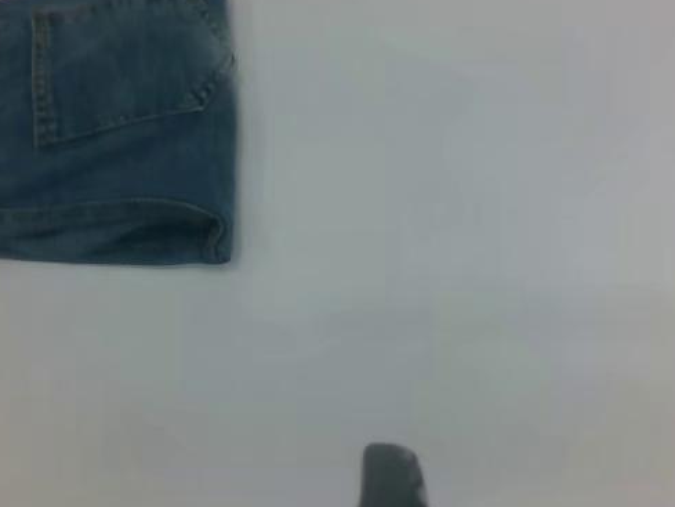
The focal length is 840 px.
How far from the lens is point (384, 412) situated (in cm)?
45.1

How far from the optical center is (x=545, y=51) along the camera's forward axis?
1.926 ft

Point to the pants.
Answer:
(76, 118)

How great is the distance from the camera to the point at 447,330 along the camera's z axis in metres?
0.47

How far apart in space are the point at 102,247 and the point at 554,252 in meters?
0.27

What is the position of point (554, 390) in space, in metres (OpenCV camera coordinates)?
(0.115, 0.073, 0.454)

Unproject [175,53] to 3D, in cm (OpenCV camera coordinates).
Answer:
(-11.2, -13.8, 58.0)

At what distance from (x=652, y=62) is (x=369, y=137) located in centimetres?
19.5

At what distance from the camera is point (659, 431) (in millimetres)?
441

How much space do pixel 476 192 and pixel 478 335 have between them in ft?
0.32

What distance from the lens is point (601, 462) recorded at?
43.3 centimetres

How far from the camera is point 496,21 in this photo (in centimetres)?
60.6

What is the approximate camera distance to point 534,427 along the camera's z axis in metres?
0.44

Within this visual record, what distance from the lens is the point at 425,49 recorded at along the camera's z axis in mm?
595

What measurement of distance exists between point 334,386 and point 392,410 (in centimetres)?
3.4
